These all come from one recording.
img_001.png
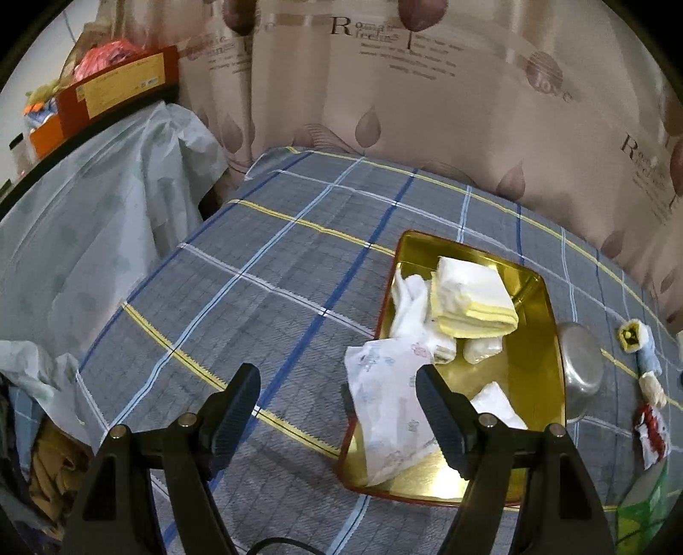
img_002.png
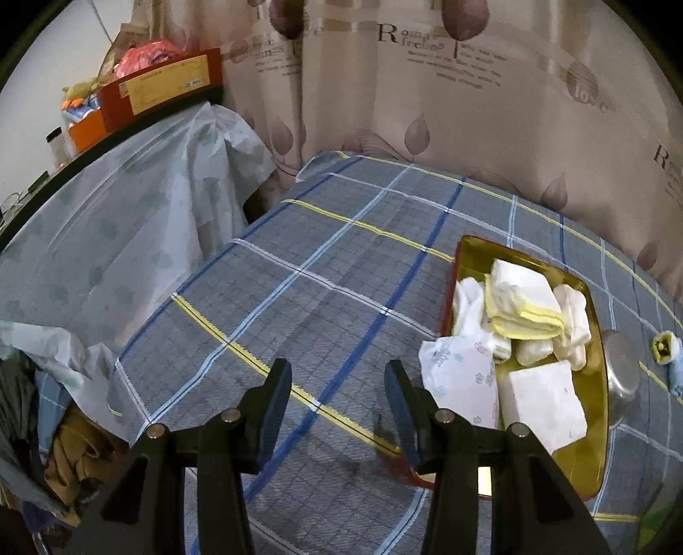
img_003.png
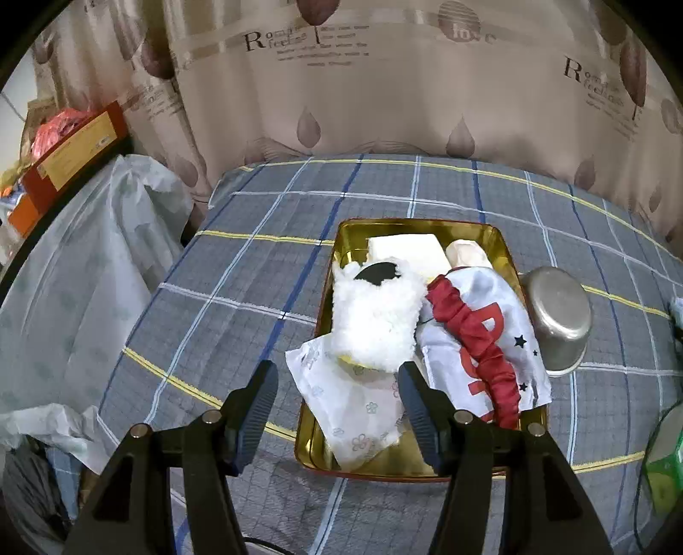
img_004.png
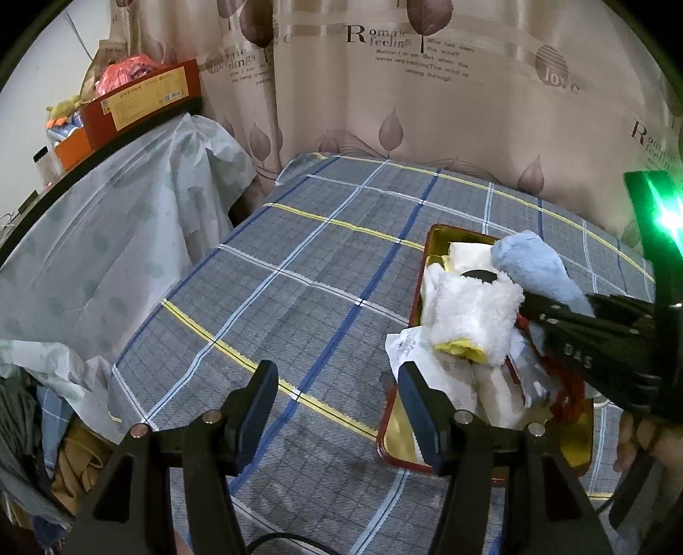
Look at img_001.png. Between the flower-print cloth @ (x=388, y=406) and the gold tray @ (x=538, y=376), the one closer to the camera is the flower-print cloth.
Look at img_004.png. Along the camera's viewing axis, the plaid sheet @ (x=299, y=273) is 28.9 cm out.
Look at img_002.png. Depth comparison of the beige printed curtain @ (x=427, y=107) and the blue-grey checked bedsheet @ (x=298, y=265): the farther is the beige printed curtain.
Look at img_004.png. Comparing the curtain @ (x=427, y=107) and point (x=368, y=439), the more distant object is the curtain @ (x=427, y=107).
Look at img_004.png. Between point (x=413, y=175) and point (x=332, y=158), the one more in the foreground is point (x=413, y=175).
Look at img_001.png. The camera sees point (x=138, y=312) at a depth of 22.8 cm.
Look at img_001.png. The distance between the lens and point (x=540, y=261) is 31.2 cm.
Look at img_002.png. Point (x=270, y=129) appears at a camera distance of 45.7 cm.
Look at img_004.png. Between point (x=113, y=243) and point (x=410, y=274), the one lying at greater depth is point (x=113, y=243).
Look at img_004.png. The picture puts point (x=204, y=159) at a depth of 59.2 cm.
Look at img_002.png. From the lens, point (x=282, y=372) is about 10.5 cm away.
